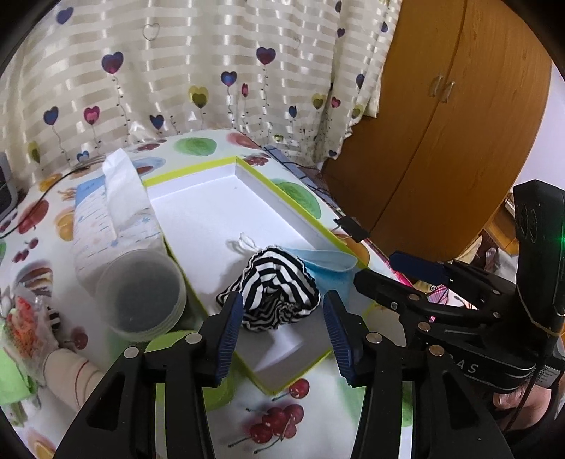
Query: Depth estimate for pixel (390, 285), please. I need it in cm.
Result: 12.7 cm.
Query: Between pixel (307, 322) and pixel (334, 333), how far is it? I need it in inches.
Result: The distance is about 4.2 in.
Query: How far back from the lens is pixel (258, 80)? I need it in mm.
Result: Roughly 559 mm.
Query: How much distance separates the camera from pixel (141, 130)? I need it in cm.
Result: Estimated at 45.5 cm.
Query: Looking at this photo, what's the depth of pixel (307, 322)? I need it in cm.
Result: Around 19.3 cm.
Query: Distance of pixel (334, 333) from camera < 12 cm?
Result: Yes
